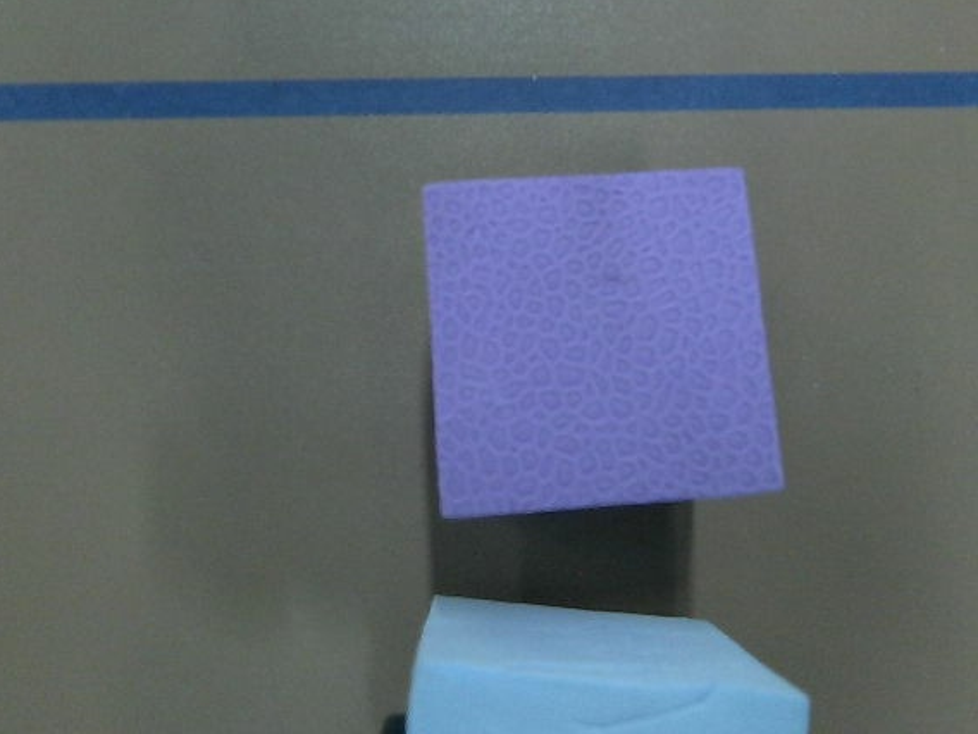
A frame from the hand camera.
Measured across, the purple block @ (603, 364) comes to 2.4 inches.
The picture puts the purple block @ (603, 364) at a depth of 5.6 inches.
